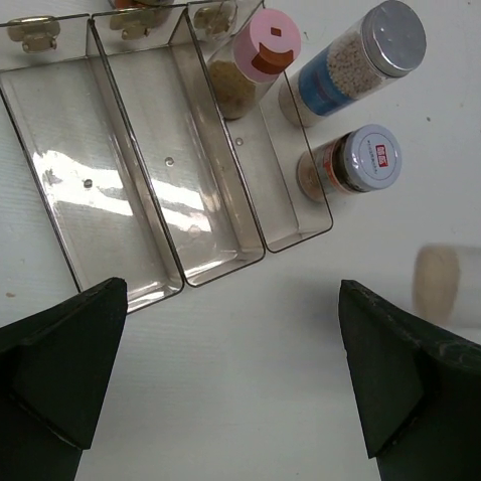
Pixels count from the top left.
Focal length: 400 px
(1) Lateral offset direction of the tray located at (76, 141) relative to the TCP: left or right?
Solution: Confirmed: left.
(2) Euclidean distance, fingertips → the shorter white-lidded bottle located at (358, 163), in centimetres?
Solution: Looks like 24.8 centimetres.
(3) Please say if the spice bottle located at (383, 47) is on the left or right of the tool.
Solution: My answer: right.
